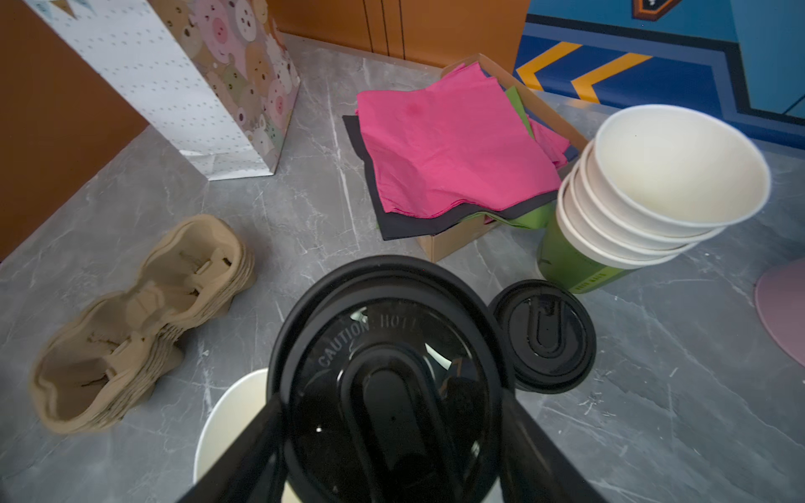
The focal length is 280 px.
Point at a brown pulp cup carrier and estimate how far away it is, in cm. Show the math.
Position in the image: (105, 359)
Endpoints: (109, 294), (174, 367)
Span in pixels = √((174 − 109)² + (367 − 294)²) = 98 px
Real span ≈ 9.7 cm
Depth = focal length × real span ÷ span in pixels = 280 × 9.7 ÷ 98 = 27.7 cm
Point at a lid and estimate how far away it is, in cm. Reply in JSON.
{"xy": [543, 318], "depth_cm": 23.5}
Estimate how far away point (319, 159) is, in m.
0.429
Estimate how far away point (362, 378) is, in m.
0.089
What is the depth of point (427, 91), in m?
0.399
